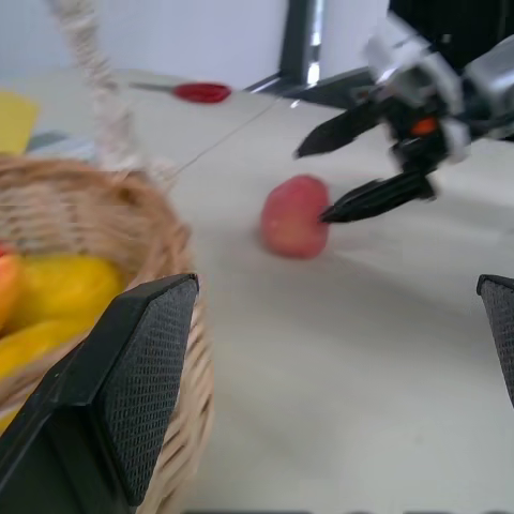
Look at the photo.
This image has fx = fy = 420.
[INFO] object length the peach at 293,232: 0.064 m
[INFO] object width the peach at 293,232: 0.044 m
